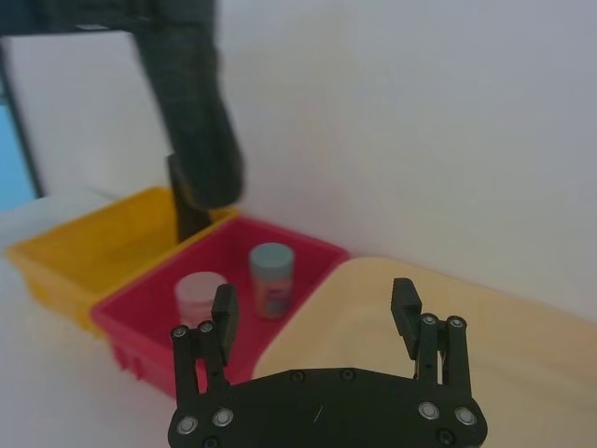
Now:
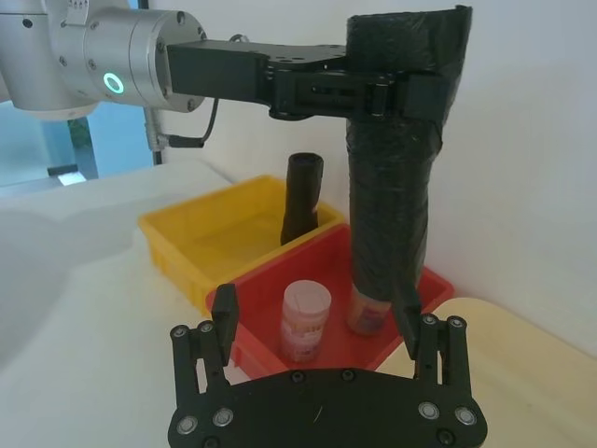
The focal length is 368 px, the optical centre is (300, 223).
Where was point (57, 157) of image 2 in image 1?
out of view
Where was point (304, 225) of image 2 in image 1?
[197, 224]
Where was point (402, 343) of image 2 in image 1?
[301, 307]
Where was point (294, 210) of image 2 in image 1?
[182, 210]
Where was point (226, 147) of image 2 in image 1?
[109, 168]
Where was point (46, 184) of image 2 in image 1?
out of view
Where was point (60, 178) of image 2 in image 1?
out of view
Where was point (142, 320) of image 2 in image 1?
[23, 359]
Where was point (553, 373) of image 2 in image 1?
[444, 306]
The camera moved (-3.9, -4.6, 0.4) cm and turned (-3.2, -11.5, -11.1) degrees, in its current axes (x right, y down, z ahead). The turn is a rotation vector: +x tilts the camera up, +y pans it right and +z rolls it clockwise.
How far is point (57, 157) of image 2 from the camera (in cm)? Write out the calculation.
Same point in image 1: out of view, so can't triangulate
Depth: about 212.3 cm
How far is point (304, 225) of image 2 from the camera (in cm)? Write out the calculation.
Same point in image 1: (197, 224)
Lens distortion: small
With the camera's turn undone = (197, 224) rotated by (3.2, 11.5, 11.1) degrees = (276, 192)
Parallax in y = 192 - 225 = -33 px
Pixels from centre = 192 - 223 = -31 px
Depth = (focal length * move down - pixels from centre * move ahead) / parallax = (368 * (-4.6) - (-31) * 0.4) / (-33) = (-1692.8 - (-12.4)) / (-33) = -1680.4 / (-33) = 50.9 cm
